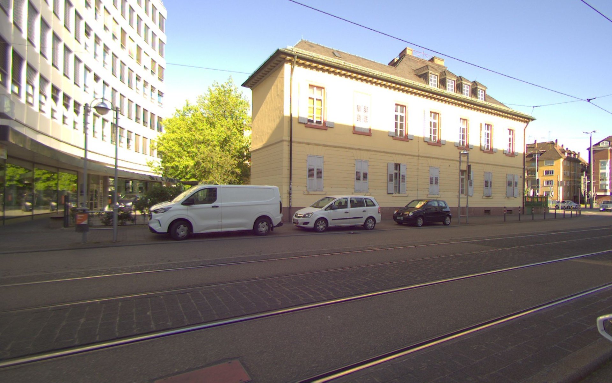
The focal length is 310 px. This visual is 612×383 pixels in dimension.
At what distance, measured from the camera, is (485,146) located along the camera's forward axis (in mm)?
27950

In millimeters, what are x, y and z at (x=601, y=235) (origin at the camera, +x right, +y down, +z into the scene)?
(11148, 1504, 11913)

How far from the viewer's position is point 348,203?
14781mm

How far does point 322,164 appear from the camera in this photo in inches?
742

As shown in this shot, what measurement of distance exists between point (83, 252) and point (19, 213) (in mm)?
12329

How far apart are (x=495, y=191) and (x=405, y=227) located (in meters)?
17.7

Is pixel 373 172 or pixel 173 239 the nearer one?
pixel 173 239

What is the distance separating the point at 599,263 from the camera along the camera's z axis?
6759mm

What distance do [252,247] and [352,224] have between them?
7.91m

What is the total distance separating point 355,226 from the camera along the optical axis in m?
15.3

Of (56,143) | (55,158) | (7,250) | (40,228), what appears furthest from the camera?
(56,143)

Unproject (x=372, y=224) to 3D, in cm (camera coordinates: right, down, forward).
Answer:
(321, 149, 1581)

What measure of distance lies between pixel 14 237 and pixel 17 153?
28.1ft

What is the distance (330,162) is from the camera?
19.1 meters

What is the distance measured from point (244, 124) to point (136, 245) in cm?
2607

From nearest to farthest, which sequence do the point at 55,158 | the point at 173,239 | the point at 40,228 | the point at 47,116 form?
the point at 173,239 < the point at 40,228 < the point at 55,158 < the point at 47,116

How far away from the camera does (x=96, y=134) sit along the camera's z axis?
27.5 m

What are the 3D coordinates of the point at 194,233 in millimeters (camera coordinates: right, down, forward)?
(-4307, 1429, 11915)

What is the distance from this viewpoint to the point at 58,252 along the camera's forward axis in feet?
26.1

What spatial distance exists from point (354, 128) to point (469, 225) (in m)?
8.64

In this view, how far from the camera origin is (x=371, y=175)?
20781 millimetres

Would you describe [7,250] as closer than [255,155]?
Yes

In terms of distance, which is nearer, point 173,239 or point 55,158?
point 173,239
